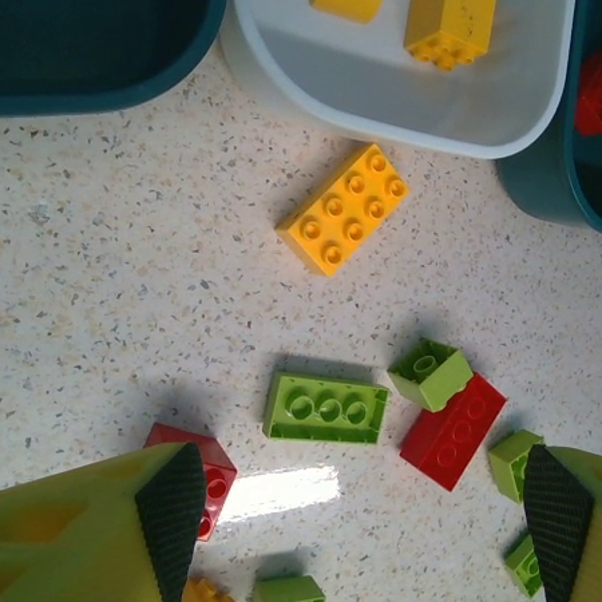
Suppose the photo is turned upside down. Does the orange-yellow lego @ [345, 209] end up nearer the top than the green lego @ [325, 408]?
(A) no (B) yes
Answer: (A)
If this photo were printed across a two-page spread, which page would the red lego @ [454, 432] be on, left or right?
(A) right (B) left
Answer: (A)
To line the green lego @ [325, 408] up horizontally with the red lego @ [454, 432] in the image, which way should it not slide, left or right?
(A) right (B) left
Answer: (B)
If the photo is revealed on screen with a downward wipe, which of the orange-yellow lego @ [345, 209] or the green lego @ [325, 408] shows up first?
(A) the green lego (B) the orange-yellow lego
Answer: (B)
